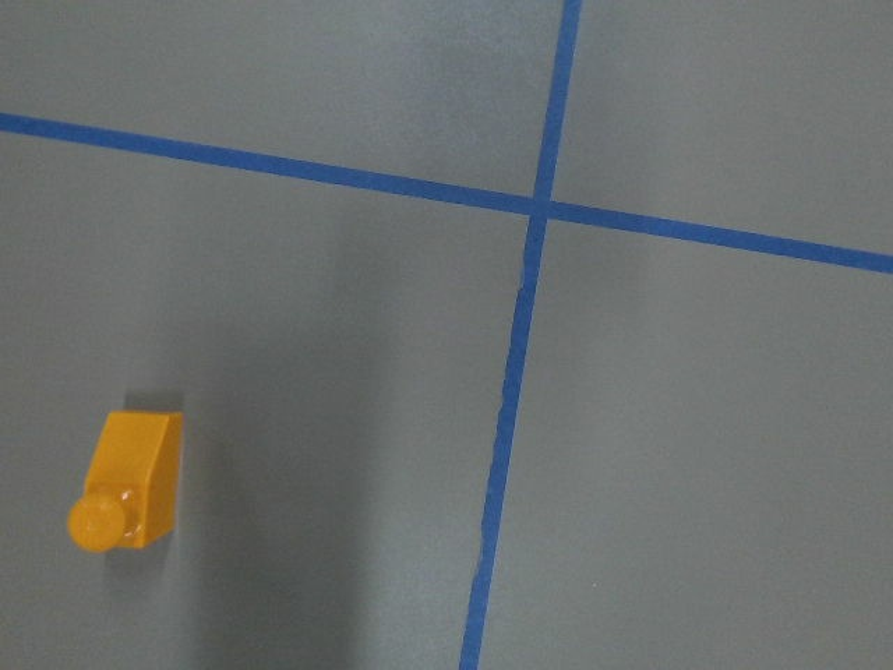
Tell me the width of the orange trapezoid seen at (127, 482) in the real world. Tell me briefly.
Looks like 4.5 cm.
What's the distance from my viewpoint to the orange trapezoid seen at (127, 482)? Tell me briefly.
Approximately 30.9 cm.
